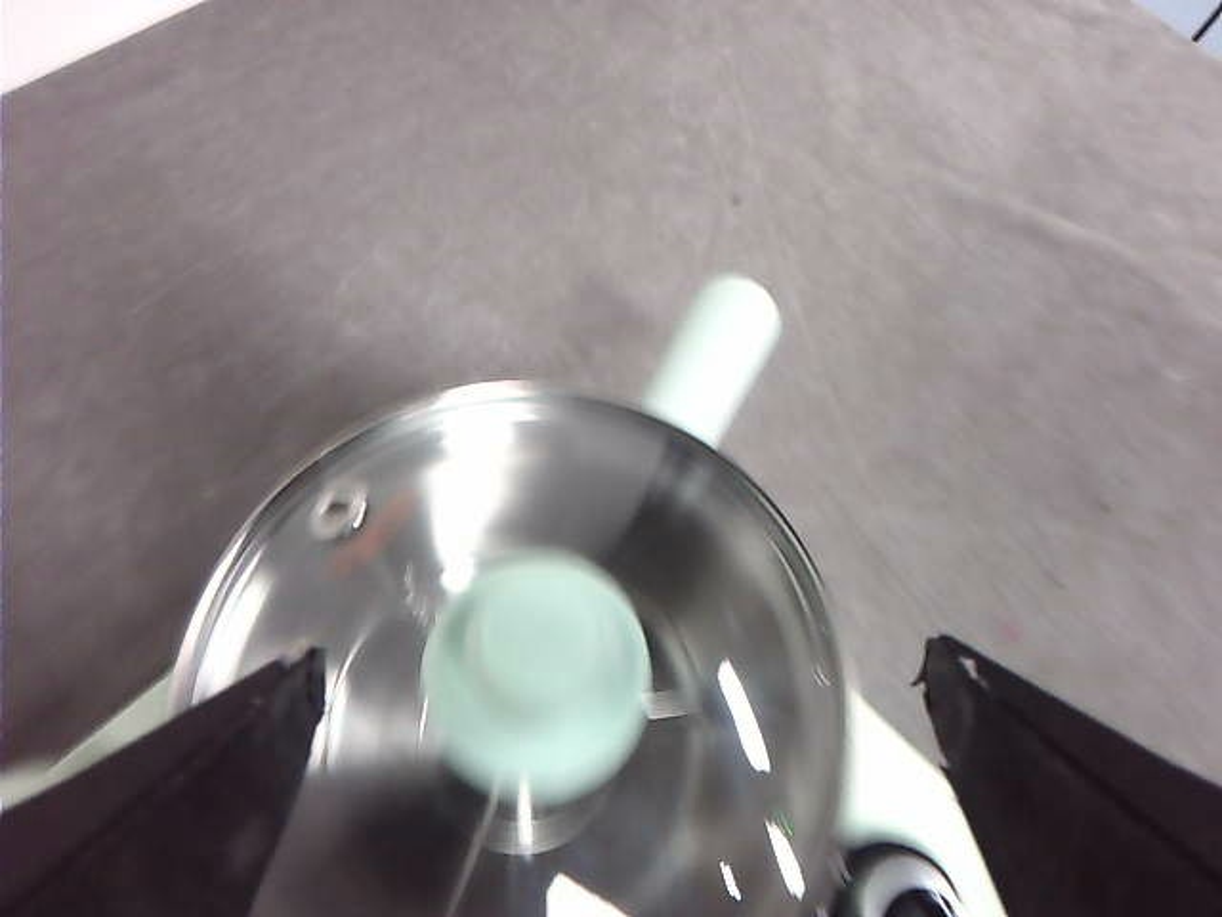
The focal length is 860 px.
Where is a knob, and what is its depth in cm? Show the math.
Location: (537, 673)
Opposite edges: (459, 761), (625, 595)
Span in pixels = sqrt((625 - 459)**2 + (761 - 595)**2) = 235 px
Actual span ~ 4.8 cm
Depth = focal length * actual span / span in pixels = 860 * 4.8 / 235 = 17.6 cm
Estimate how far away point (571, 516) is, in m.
0.26
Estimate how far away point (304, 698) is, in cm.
11.7
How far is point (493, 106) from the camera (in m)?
0.48
